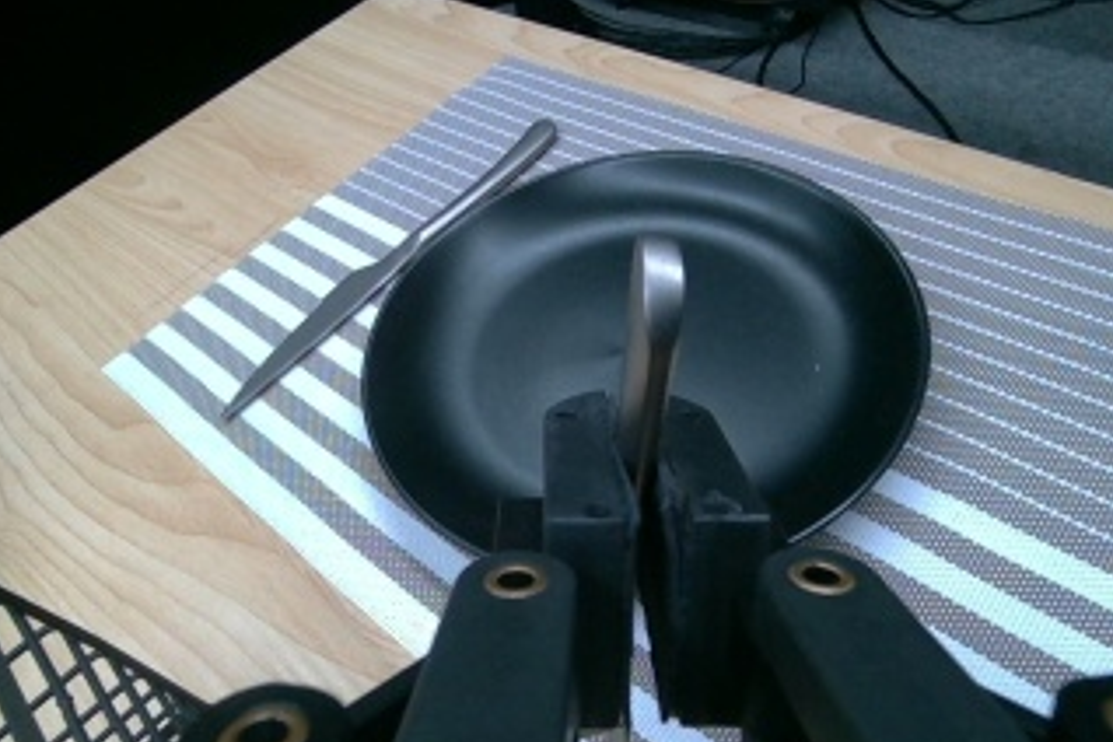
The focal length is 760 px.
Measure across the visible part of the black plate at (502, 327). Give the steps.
Physical span ≈ 20.8 cm
Edge pixels: (370, 356), (927, 338)
Apparent span = √((927 - 370)² + (356 - 338)²) = 557 px
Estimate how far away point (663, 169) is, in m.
0.346
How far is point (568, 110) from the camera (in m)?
0.431
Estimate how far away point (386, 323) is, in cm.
31.5
